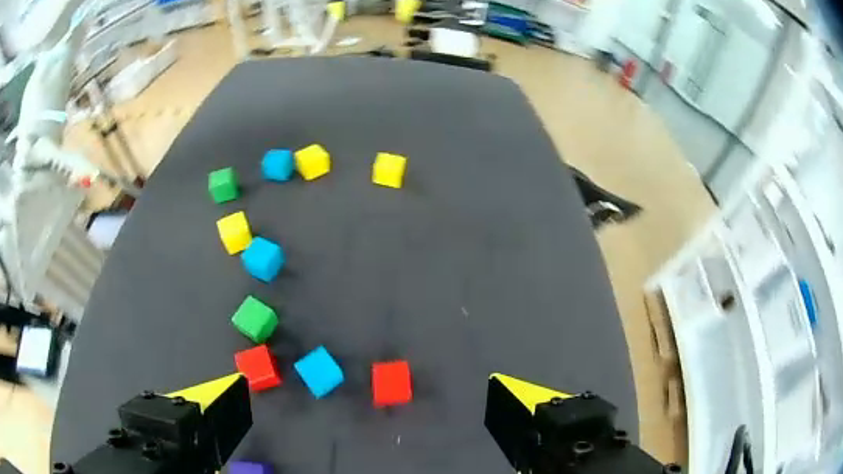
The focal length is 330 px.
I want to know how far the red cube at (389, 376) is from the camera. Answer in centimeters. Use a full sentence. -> Looking through the camera, the red cube at (389, 376) is about 26.2cm away.
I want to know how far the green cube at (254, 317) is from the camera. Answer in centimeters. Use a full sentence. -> Looking through the camera, the green cube at (254, 317) is about 28.1cm away.
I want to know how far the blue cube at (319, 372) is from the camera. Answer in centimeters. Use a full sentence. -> Looking through the camera, the blue cube at (319, 372) is about 26.0cm away.
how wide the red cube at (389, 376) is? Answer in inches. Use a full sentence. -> In reality, the red cube at (389, 376) is 1.2in wide.
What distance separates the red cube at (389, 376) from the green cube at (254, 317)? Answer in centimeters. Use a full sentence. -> The vector from the red cube at (389, 376) to the green cube at (254, 317) has a length of 13.1cm.
